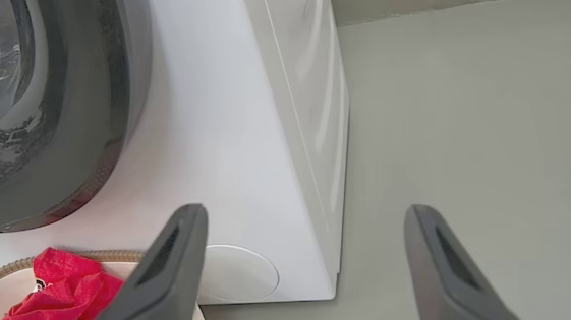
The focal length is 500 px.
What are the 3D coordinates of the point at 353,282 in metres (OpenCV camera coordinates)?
(0.089, 0.162, 0.646)

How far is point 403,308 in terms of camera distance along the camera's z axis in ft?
1.97

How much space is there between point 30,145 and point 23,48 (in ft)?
0.30

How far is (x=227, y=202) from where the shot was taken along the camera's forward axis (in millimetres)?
509

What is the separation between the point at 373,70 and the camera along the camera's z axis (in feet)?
3.48

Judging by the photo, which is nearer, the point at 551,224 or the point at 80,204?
the point at 80,204

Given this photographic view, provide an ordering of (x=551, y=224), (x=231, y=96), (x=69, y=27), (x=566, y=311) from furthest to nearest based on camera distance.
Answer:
1. (x=551, y=224)
2. (x=566, y=311)
3. (x=231, y=96)
4. (x=69, y=27)

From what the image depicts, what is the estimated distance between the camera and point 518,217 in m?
0.67

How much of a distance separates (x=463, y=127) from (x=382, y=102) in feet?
0.57

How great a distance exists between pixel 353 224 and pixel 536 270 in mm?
247

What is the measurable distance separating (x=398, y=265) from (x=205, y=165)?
0.31 metres

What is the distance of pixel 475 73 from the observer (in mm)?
965

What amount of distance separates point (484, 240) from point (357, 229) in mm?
172

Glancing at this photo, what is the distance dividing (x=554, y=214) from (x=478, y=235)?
0.10 meters

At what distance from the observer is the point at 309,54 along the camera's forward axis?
1.965 ft

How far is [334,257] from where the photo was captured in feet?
2.04

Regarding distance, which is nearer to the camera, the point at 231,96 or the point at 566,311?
the point at 231,96

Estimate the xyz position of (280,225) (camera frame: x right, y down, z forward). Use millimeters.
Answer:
(-6, 70, 524)

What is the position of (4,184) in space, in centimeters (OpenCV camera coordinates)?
(-26.3, 2.3, 46.6)

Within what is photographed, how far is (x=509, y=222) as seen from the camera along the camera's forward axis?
2.177ft

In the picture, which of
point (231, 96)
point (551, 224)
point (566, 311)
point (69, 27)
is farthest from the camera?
point (551, 224)

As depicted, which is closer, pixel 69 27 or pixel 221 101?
pixel 69 27

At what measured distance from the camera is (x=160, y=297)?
3.25 inches
